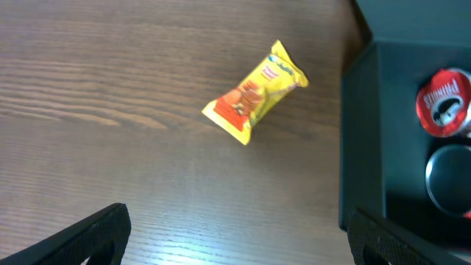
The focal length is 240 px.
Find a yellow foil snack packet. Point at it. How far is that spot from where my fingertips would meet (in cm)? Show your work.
Where the fingertips would meet: at (235, 217), depth ~ 9.5 cm
Yellow foil snack packet: at (238, 110), depth ~ 26.5 cm
Forward = object depth - fingertip depth = 26.5 - 9.5 = 17.0 cm
Right of the fingertips ~ 0.2 cm
Down from the fingertips ~ -5.9 cm
Total distance = sqrt(forward**2 + right**2 + down**2) = sqrt(17.0**2 + 0.2**2 + (-5.9)**2) = 18.0 cm
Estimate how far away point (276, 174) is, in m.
0.276
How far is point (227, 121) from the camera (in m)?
0.274
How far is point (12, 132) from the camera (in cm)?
29.7
